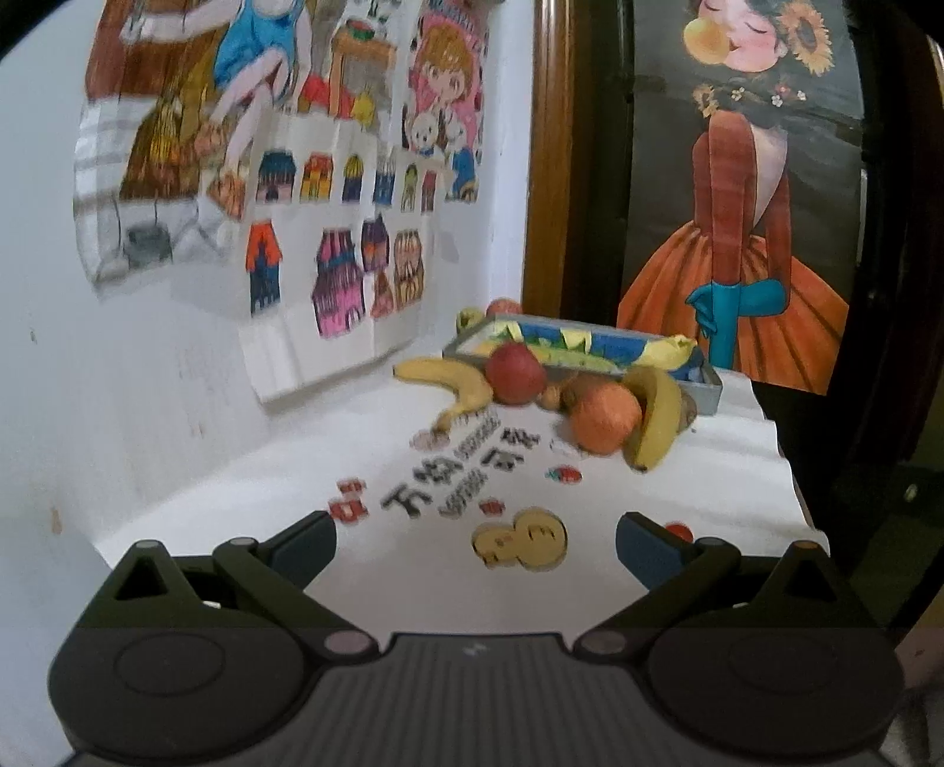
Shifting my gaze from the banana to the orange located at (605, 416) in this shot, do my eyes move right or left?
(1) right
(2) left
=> 1
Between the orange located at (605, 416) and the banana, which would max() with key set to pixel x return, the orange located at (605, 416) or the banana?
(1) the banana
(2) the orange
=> 2
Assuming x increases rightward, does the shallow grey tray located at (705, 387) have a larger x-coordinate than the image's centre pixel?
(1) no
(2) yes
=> 2
